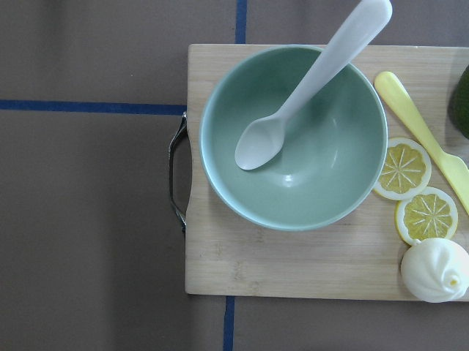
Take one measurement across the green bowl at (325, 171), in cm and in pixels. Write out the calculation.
True span ≈ 13.5 cm
Opposite edges: (209, 97), (376, 180)
Apparent span = sqrt((376 - 209)^2 + (180 - 97)^2) = 186 px
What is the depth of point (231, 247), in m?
0.325
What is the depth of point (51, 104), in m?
0.337
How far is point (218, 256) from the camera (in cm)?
32.5
